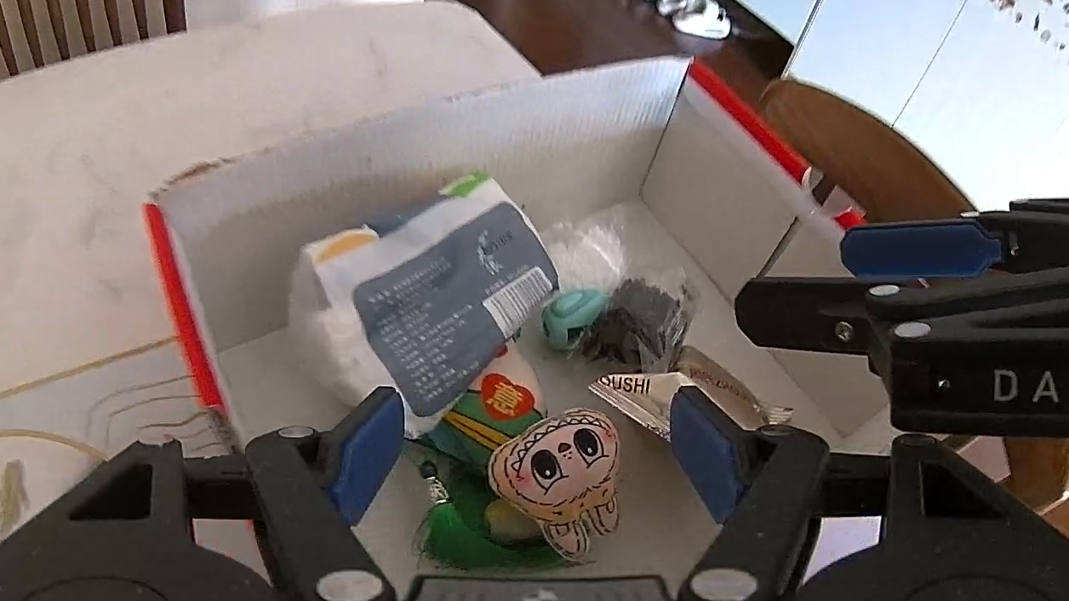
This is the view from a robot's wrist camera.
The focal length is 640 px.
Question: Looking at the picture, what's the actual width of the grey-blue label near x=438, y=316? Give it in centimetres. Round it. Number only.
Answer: 5

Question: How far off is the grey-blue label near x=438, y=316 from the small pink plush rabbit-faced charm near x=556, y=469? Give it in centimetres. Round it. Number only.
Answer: 8

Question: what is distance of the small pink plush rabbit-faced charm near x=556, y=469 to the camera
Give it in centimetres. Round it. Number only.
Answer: 23

